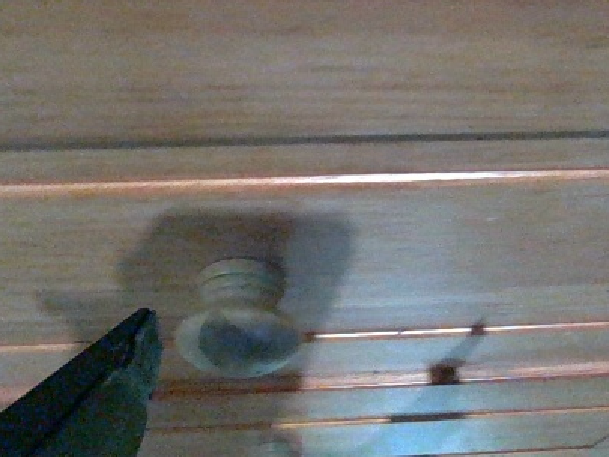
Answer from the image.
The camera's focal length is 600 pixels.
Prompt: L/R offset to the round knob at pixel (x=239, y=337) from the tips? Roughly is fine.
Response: From here, 3 cm to the left.

